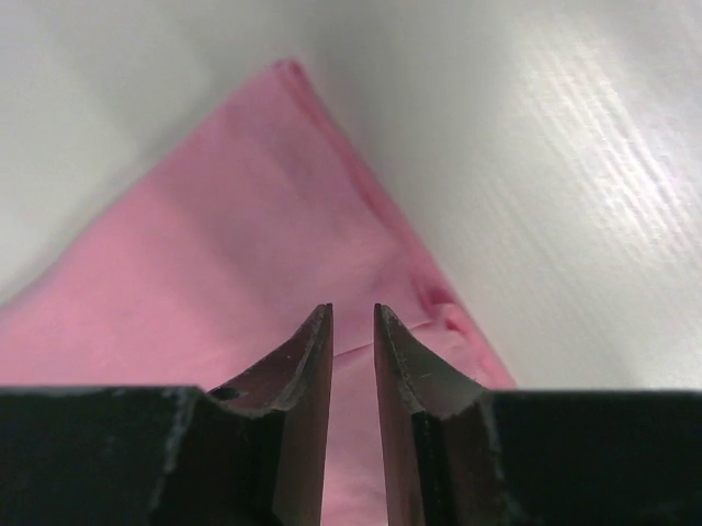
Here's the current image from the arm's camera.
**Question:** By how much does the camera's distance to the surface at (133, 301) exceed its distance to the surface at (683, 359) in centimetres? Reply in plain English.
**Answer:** My estimate is 6.5 centimeters.

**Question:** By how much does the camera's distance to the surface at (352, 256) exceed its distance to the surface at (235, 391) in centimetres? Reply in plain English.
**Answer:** My estimate is 11.5 centimeters.

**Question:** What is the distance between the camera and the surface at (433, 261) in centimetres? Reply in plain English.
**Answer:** It's 18.8 centimeters away.

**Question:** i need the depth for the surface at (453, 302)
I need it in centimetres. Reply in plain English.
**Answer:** Depth: 19.2 centimeters.

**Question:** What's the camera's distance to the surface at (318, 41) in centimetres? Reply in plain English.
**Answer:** Roughly 16.8 centimeters.

